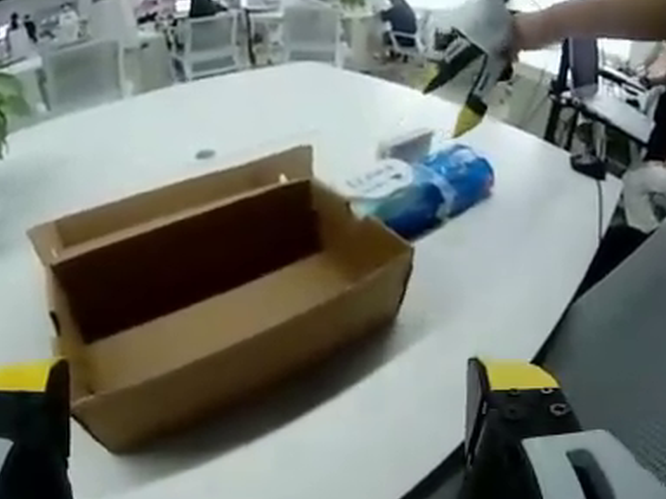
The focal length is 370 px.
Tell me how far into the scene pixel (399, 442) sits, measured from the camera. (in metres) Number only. 0.267
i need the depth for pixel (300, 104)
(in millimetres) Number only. 865
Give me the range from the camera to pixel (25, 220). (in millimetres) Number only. 437
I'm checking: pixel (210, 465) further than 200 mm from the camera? Yes.
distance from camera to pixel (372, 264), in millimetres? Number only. 369
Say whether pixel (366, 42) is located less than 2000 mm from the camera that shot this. No.
